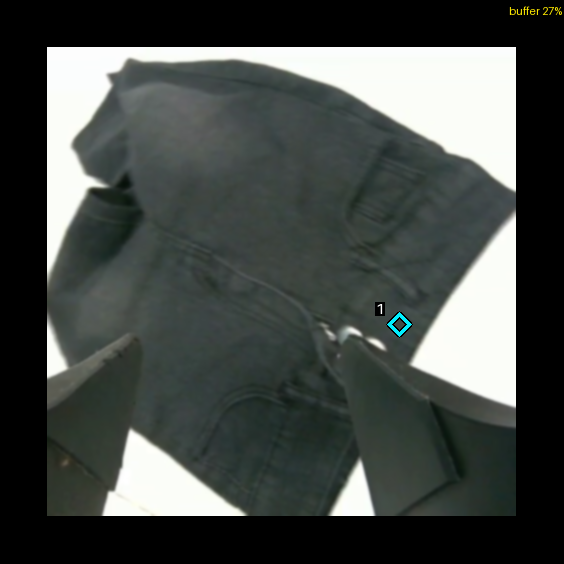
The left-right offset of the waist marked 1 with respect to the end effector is 11.7cm to the right.
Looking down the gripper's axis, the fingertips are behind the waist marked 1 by 8.5cm.
